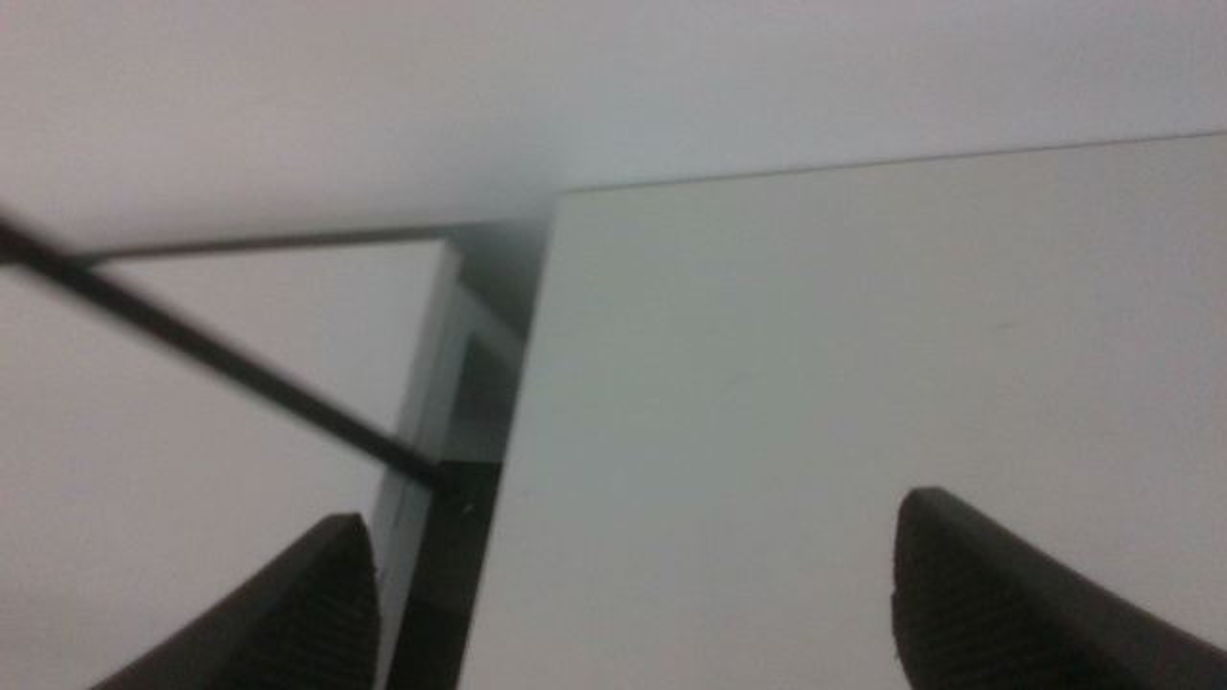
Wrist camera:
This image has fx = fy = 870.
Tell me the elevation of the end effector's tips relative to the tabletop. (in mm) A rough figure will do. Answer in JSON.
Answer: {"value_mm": 352}
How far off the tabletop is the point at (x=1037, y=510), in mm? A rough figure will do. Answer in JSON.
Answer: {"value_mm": 0}
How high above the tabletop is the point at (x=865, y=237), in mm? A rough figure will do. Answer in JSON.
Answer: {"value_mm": 0}
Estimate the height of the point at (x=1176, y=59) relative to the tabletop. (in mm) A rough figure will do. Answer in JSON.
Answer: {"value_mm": 62}
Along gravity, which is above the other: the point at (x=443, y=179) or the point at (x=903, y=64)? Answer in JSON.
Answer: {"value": "point at (x=903, y=64)"}
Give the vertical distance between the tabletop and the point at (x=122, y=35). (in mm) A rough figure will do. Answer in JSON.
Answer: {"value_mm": 208}
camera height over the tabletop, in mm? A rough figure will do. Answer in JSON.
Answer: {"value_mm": 465}
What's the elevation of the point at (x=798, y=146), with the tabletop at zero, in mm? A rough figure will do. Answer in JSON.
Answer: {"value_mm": 27}
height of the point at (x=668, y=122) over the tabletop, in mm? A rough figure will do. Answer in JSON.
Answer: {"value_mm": 64}
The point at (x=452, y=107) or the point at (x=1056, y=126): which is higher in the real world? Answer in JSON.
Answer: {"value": "point at (x=452, y=107)"}
